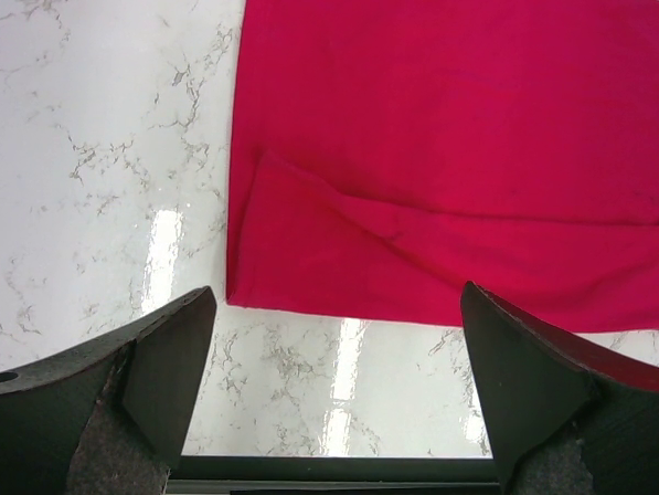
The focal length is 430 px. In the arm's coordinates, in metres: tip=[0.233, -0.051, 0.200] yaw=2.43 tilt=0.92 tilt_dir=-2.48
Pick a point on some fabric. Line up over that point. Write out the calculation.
Fabric: at (443, 130)
Going straight down, the gripper lands at: (277, 270)
Error right in the picture ~ 0.138 m
Error up in the picture ~ 0.115 m
Picture right, in the arm's axes = (cos(yaw), sin(yaw)) = (cos(2.43), sin(2.43)) = (-0.757, 0.653)
Picture up, in the arm's axes = (-sin(yaw), cos(yaw)) = (-0.653, -0.757)
Move = error right * picture right + error up * picture up = 0.138 * (-0.757, 0.653) + 0.115 * (-0.653, -0.757) = (-0.180, 0.003) m
New position = tip + move = (0.233, -0.051) + (-0.180, 0.003) = (0.053, -0.048) m
Length of the move = sqrt((-0.180)**2 + 0.003**2) = 0.180 m
Lined up before moving (within 0.02 m)? 0.180 >= 0.02, so no
